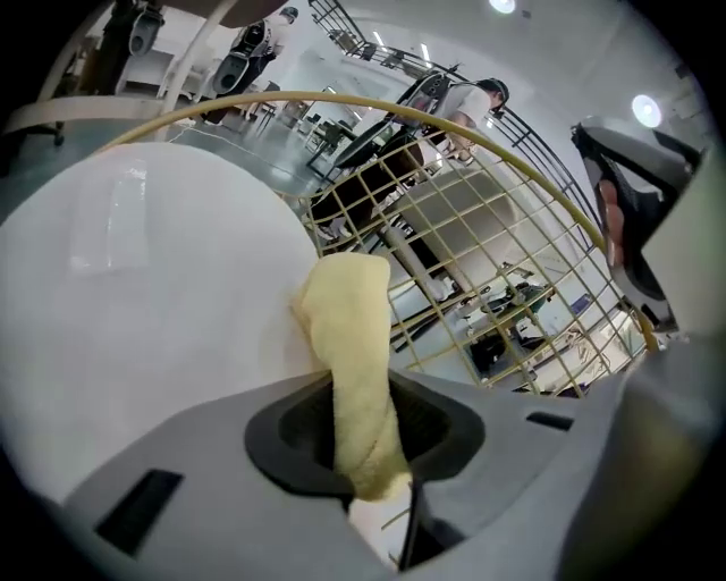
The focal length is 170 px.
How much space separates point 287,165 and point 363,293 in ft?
7.770

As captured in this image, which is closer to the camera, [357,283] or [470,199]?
[357,283]

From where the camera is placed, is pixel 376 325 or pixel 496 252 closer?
pixel 376 325

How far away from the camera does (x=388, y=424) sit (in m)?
0.077

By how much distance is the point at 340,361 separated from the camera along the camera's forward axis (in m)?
0.092

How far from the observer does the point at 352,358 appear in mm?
91

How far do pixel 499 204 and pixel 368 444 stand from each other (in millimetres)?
554

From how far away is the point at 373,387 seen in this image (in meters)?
0.084

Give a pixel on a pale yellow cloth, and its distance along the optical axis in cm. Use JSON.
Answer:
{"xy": [353, 363], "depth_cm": 9.0}

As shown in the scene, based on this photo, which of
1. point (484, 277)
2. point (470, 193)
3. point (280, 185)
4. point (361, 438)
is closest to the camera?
point (361, 438)

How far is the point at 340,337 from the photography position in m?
0.095

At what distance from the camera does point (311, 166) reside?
221.5 centimetres

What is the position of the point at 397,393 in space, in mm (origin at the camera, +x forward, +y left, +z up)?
(80, -19, -56)

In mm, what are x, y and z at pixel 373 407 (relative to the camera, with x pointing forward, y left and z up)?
(79, -7, -65)

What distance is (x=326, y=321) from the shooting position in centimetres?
9.9

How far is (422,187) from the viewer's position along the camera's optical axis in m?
0.521

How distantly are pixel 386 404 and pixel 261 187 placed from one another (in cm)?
23.0

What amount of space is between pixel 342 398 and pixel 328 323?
4.3cm

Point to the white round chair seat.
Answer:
[146, 295]
